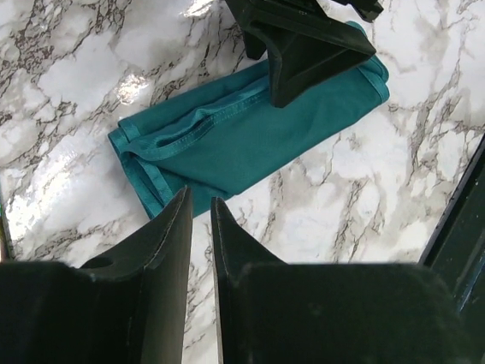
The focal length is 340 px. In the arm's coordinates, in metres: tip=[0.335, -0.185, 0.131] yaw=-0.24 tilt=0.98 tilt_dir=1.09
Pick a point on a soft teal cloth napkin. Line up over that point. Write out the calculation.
Soft teal cloth napkin: at (215, 139)
Where the gripper would land: (158, 196)
Offset right in the image ≈ 0.041 m
Offset up in the image ≈ 0.042 m
Image right, in the arm's axes = (cos(yaw), sin(yaw)) = (cos(-0.24), sin(-0.24)) = (0.971, -0.238)
Image up, in the arm's axes = (-sin(yaw), cos(yaw)) = (0.238, 0.971)
Move = offset right × image right + offset up × image up = 0.041 × (0.971, -0.238) + 0.042 × (0.238, 0.971) = (0.050, 0.031) m
New position = tip + move = (0.335, -0.185) + (0.050, 0.031) = (0.385, -0.154) m
Length of the move = √(0.050² + 0.031²) = 0.059 m
Lined up to begin with (within 0.02 m)? 0.059 ≥ 0.02, so no
